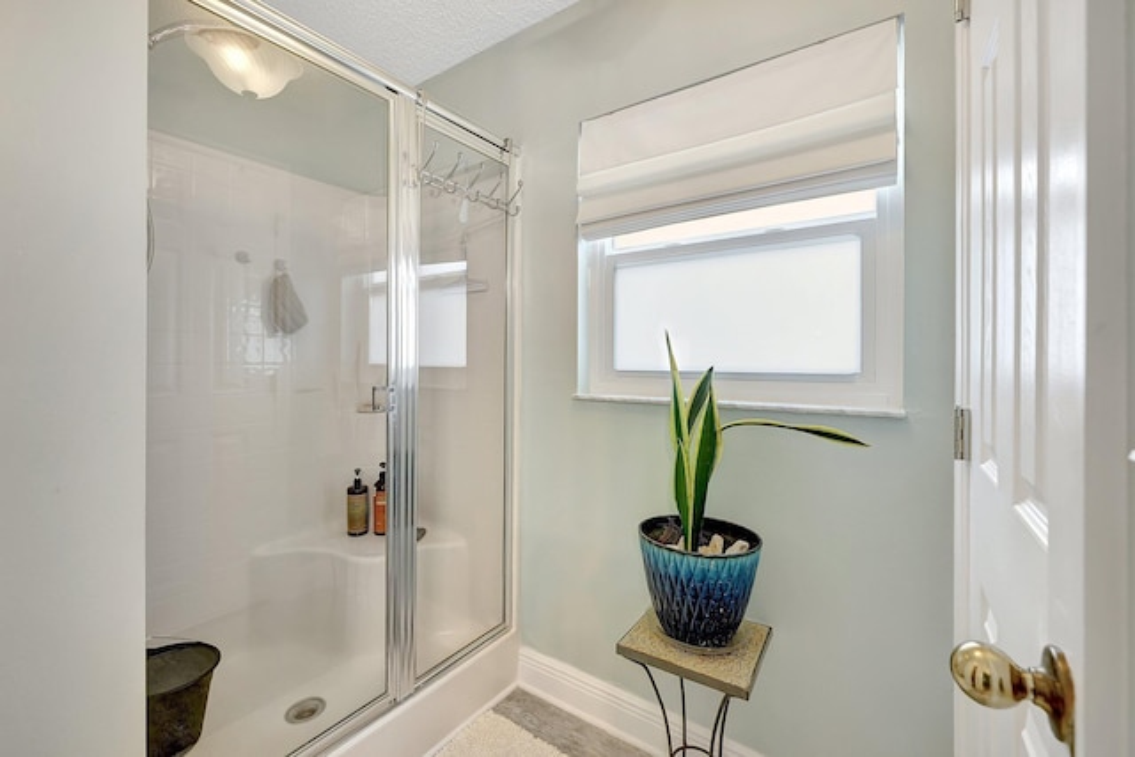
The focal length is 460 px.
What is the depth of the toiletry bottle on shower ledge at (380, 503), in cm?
151.9
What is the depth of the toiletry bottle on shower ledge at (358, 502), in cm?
162.6
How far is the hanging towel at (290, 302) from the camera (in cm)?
157.0
